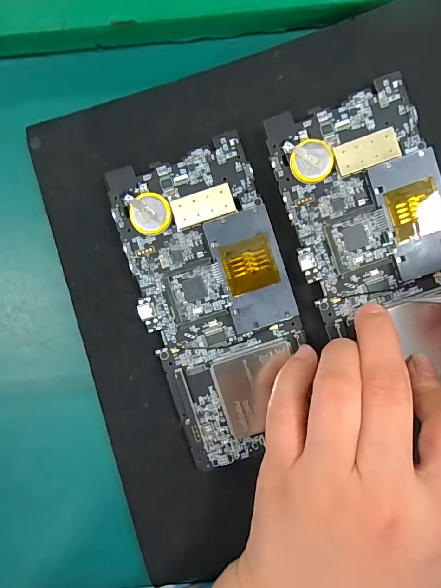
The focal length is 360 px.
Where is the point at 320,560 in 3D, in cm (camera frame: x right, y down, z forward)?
(3.6, 9.6, 12.6)

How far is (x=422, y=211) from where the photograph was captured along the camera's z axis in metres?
0.17

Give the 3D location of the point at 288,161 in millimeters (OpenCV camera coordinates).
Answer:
(33, -65, 179)

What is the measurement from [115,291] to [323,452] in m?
0.12

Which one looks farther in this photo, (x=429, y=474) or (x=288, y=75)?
(x=288, y=75)

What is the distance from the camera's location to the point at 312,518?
13.1 centimetres

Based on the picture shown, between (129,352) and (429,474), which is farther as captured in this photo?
(129,352)

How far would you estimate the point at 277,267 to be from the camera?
0.18m

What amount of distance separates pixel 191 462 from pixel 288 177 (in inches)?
6.00

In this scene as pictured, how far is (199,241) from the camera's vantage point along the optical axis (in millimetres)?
181

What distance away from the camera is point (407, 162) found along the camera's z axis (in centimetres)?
17.3

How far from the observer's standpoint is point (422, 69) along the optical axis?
177mm

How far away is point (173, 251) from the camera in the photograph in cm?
18.1

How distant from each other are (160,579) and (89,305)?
148mm

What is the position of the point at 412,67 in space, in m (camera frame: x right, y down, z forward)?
(0.093, -0.110, 0.178)

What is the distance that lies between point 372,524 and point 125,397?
125mm

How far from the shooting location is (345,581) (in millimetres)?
123

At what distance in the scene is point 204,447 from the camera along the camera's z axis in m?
0.18

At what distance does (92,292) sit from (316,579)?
15.8cm

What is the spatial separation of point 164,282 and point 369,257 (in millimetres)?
102
